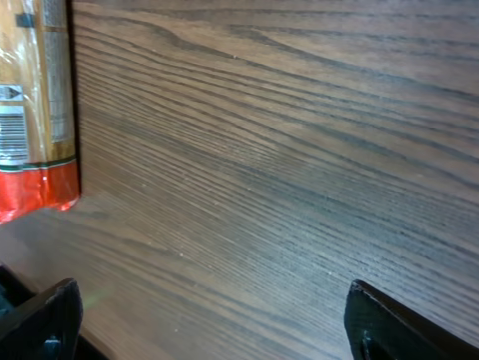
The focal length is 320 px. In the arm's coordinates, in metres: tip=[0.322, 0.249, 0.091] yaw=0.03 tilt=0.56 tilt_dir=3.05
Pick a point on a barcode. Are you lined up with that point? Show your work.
Barcode: at (5, 121)
Spot straight below the gripper: (310, 188)
Offset right in the picture ≈ -0.208 m
Offset up in the picture ≈ 0.022 m
Picture right, in the arm's axes = (cos(yaw), sin(yaw)) = (cos(0.03), sin(0.03)) = (1.000, 0.030)
Picture up, in the arm's axes = (-sin(yaw), cos(yaw)) = (-0.030, 1.000)
Move = offset right * picture right + offset up * picture up = -0.208 * (1.000, 0.030) + 0.022 * (-0.030, 1.000) = (-0.209, 0.016) m
New position = tip + move = (0.322, 0.249) + (-0.209, 0.016) = (0.113, 0.265) m
Distance to move = sqrt((-0.209)^2 + 0.016^2) = 0.210 m
Lined up (within 0.02 m)? 0.210 >= 0.02, so no
